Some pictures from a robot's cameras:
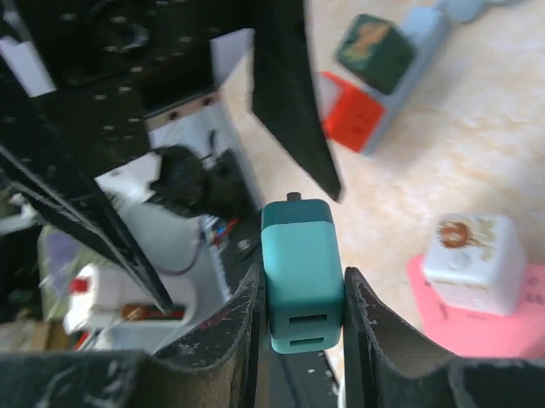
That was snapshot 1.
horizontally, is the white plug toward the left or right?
right
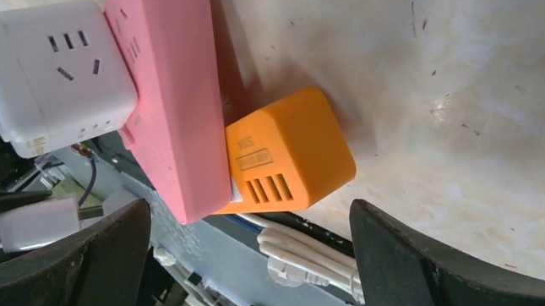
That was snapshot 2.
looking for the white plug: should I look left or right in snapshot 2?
left
